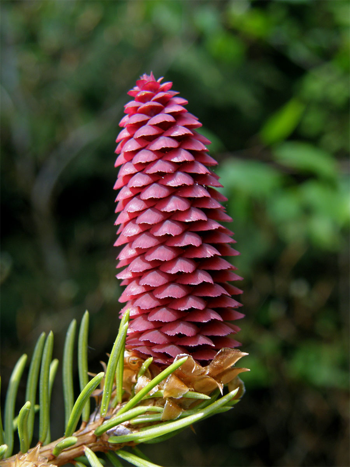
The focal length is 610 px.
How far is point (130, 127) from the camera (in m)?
0.11
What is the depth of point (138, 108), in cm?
10.9
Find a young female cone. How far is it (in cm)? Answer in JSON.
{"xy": [172, 231], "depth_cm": 10.2}
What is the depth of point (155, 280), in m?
0.10
